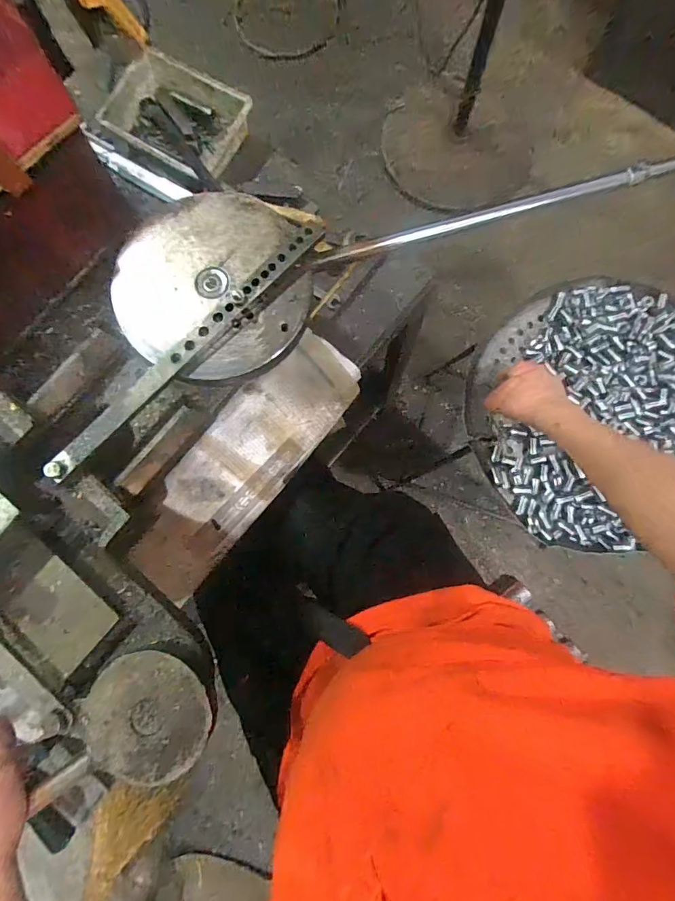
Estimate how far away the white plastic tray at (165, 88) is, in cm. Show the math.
Opposite edges: (117, 81), (240, 149)
Real size: about 18.7 cm
Size in pixels = sqrt((240 - 117)^2 + (149 - 81)^2) = 141 px
Focal length: about 450 px
Distance from the camera = focal length * real size / size in pixels = 450 * 18.7 / 141 = 59.7 cm
